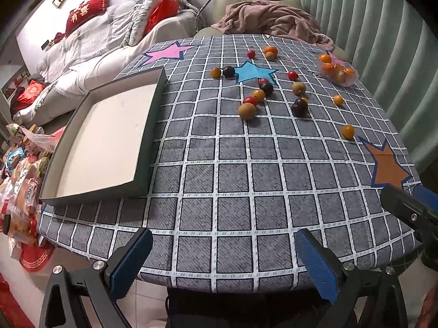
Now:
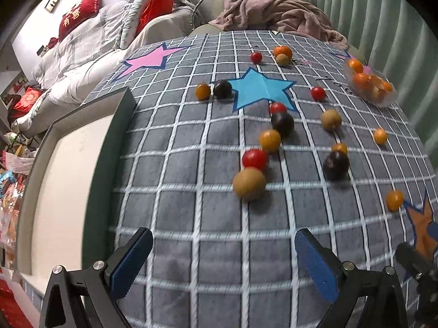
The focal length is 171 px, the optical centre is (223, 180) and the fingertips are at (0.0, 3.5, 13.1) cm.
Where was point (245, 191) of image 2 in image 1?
[245, 113]
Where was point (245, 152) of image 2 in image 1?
[244, 99]
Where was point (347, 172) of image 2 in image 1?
[309, 114]
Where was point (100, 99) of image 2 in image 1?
[143, 73]
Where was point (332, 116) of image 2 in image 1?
[299, 85]
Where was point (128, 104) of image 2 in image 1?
[164, 78]
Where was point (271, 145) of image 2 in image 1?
[259, 96]
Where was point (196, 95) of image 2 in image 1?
[211, 75]
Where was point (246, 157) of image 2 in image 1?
[244, 100]
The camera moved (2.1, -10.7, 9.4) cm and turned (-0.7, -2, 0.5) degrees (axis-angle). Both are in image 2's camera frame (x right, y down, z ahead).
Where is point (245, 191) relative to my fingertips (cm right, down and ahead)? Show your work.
Same point in image 1: (245, 113)
Lens distortion: too large to triangulate
Depth by eye ≈ 13.1 cm
Right of the camera = (x - centre x) · depth / focal length = (245 - 223) · 13.1 / 171 = 1.7 cm
Down from the camera = (y - centre y) · depth / focal length = (191 - 180) · 13.1 / 171 = 0.8 cm
Offset = (right, down, depth) - fingertips = (1.7, 0.8, 13.1) - (0.0, 3.5, 13.1) = (1.7, -2.7, 0.0) cm
Would closing now pinch that exact spot? no
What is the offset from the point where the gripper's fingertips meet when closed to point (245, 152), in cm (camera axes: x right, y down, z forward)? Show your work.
Same point in image 1: (244, 99)
Lens distortion: too large to triangulate
Depth by eye ≈ 14.8 cm
Right of the camera = (x - centre x) · depth / focal length = (245 - 223) · 14.8 / 171 = 1.9 cm
Down from the camera = (y - centre y) · depth / focal length = (152 - 180) · 14.8 / 171 = -2.4 cm
Offset = (right, down, depth) - fingertips = (1.9, -2.4, 14.8) - (0.0, 3.5, 13.1) = (1.9, -5.9, 1.7) cm
Would closing now pinch that exact spot? no
